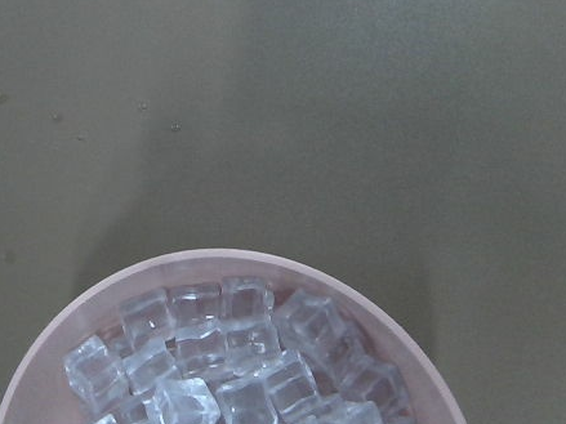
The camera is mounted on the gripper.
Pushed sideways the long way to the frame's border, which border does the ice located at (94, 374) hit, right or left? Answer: Right
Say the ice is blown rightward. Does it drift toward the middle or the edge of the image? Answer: The middle
